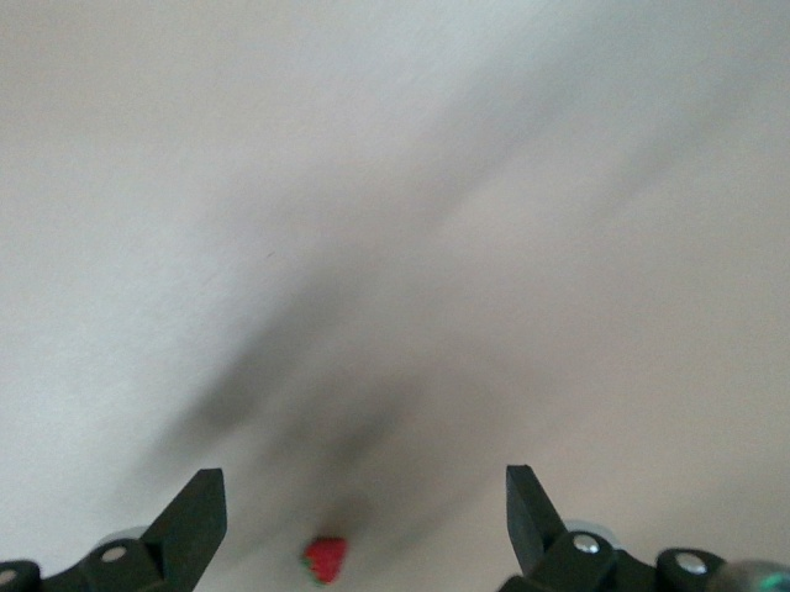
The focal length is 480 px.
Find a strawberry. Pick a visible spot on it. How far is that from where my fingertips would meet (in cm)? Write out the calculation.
Where the fingertips would meet: pixel (366, 471), depth ≈ 16.4 cm
Strawberry: pixel (325, 558), depth ≈ 36.9 cm
Forward = object depth - fingertip depth = 36.9 - 16.4 = 20.5 cm
Right of the fingertips ≈ -4.6 cm
Down from the fingertips ≈ 14.3 cm
Total distance = √(forward² + right² + down²) = √(20.5² + (-4.6)² + 14.3²) = 25.4 cm
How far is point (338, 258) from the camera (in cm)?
29.9
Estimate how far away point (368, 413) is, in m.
0.340
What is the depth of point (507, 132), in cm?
27.5
